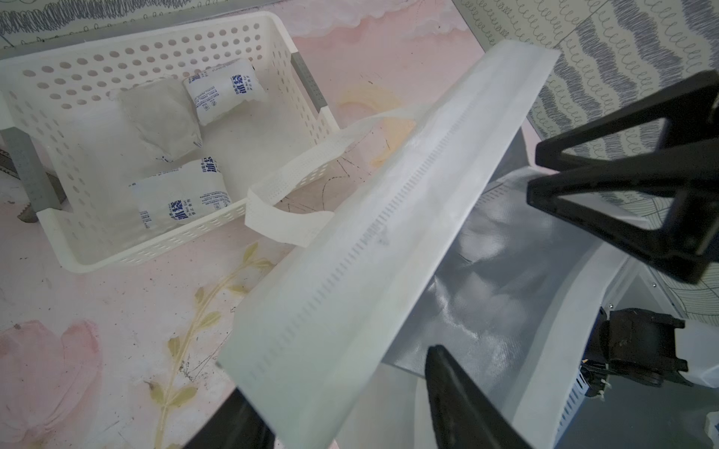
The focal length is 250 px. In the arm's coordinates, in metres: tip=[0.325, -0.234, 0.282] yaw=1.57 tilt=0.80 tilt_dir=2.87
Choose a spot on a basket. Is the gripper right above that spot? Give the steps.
Basket: pixel (61, 85)
Spot straight below the gripper: (355, 361)
Gap right in the image ≈ -0.281 m
Gap up in the image ≈ 0.236 m
Image right, in the arm's axes = (cos(yaw), sin(yaw)) = (cos(1.57), sin(1.57)) = (0.001, 1.000)
Image up, in the arm's axes = (-sin(yaw), cos(yaw)) = (-1.000, 0.001)
Move = gap right * image right + gap up * image up = -0.281 * (0.001, 1.000) + 0.236 * (-1.000, 0.001) = (-0.236, -0.281) m
Goal = tip + move = (0.325, -0.234) + (-0.236, -0.281) = (0.089, -0.515) m
Distance to move = sqrt((-0.236)^2 + (-0.281)^2) = 0.367 m
Lined up (within 0.02 m)? 0.367 >= 0.02, so no
